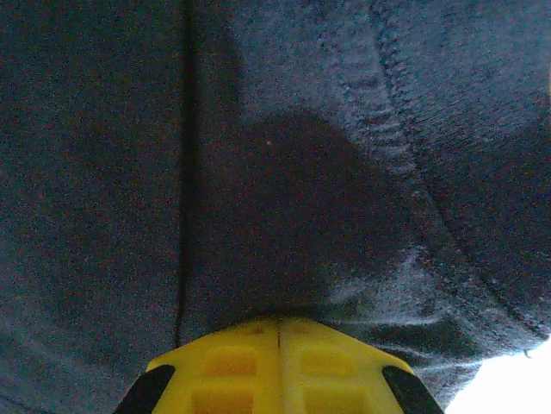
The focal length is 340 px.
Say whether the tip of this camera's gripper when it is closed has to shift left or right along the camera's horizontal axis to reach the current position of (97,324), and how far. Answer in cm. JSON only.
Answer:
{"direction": "left", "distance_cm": 4.9}

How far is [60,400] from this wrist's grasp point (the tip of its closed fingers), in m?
0.083

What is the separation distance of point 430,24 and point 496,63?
1.4 centimetres

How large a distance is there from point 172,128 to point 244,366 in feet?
0.170

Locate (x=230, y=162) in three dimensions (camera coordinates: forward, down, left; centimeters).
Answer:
(7.0, -0.9, 0.9)

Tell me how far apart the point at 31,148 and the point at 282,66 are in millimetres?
56

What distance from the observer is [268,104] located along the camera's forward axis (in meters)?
0.065

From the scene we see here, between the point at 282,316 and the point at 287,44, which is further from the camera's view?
the point at 282,316

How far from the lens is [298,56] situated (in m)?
0.061

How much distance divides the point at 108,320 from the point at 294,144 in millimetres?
69

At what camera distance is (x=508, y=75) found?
61 mm

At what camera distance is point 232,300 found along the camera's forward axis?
8.4 cm

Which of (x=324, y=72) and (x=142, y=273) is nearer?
(x=324, y=72)

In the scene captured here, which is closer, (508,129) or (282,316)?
(508,129)

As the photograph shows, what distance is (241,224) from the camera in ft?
0.252

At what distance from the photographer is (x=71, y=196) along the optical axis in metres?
0.076

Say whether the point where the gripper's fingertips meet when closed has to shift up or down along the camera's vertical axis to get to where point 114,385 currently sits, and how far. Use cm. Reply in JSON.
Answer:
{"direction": "down", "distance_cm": 2.3}

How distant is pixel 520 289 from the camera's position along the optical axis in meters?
0.077

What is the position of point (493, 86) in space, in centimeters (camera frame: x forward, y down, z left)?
(6.2, -2.2, -4.1)

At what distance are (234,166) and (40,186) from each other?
0.147 feet

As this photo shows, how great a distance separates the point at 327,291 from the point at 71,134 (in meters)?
0.066

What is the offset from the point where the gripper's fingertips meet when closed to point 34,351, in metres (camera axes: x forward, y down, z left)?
(0.005, 0.009, 0.073)

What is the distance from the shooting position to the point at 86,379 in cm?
10.6

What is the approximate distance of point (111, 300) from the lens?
0.087 m

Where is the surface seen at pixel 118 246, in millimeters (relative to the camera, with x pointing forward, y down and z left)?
(80, 9, 37)
